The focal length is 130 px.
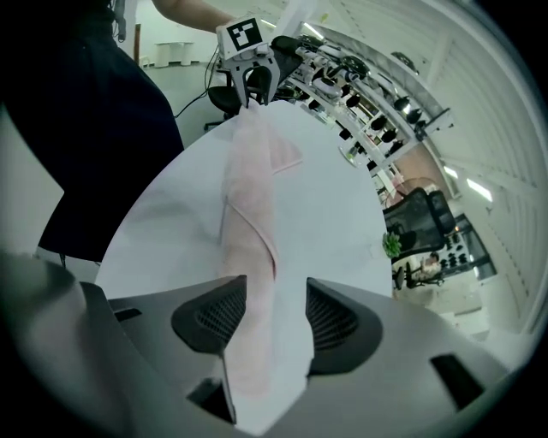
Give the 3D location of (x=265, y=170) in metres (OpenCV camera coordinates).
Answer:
(-0.022, -0.095, 0.259)

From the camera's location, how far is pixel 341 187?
0.384 metres

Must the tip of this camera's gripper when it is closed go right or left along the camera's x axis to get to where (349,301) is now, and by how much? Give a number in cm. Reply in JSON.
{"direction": "right", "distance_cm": 4.4}

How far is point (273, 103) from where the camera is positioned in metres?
0.486

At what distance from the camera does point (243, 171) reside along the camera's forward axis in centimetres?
23.6

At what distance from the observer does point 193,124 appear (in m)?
1.138

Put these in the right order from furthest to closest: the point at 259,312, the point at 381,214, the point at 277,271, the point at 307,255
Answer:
the point at 381,214
the point at 307,255
the point at 277,271
the point at 259,312

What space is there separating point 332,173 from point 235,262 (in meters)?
0.396

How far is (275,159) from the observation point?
299mm

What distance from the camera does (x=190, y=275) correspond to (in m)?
0.140

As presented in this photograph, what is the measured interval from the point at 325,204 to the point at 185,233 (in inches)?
11.82

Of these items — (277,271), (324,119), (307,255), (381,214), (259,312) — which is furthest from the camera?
(324,119)

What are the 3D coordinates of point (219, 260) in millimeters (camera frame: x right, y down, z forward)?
(-77, 61, 164)

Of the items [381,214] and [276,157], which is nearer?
[276,157]

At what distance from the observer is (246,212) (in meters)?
0.206

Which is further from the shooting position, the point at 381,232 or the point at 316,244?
the point at 381,232

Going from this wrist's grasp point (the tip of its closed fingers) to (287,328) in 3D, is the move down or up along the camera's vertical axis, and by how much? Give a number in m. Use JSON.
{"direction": "down", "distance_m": 0.115}

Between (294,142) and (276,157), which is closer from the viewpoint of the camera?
(276,157)

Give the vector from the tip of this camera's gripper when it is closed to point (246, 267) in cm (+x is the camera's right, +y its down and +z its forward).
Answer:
(-3.5, 1.9, 6.7)

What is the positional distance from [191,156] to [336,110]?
1.706 metres

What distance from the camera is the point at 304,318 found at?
0.174 meters

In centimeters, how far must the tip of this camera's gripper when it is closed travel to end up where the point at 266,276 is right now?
8.2

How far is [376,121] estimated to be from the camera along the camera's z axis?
3.776 ft

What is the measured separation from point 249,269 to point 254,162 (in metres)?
0.203

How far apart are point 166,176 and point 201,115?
1776mm

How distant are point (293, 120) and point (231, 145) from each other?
365mm

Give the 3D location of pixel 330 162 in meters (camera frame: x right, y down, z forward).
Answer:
(0.200, -0.194, 0.428)
